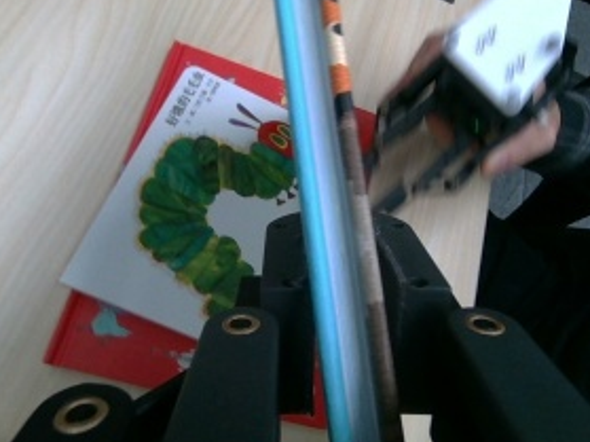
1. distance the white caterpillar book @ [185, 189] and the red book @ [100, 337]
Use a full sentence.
The actual distance between the white caterpillar book @ [185, 189] and the red book @ [100, 337] is close to 105mm.
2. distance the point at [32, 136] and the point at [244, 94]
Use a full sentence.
The actual distance between the point at [32, 136] and the point at [244, 94] is close to 149mm.
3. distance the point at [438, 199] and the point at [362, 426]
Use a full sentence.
The actual distance between the point at [438, 199] and the point at [362, 426] is close to 342mm.
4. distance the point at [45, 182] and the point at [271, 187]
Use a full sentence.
The actual distance between the point at [45, 182] and the point at [271, 187] is close to 150mm.
